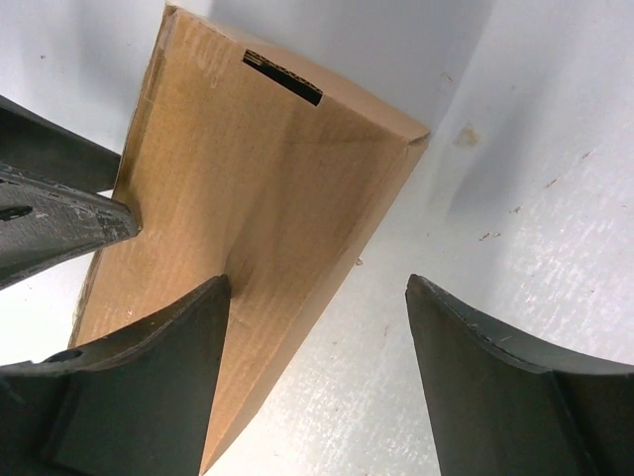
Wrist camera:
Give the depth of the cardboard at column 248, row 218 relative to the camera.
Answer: around 147 millimeters
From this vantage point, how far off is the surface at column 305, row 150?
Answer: around 134 millimeters
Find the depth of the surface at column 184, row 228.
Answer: around 159 millimeters
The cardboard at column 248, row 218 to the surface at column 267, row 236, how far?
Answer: around 10 millimeters
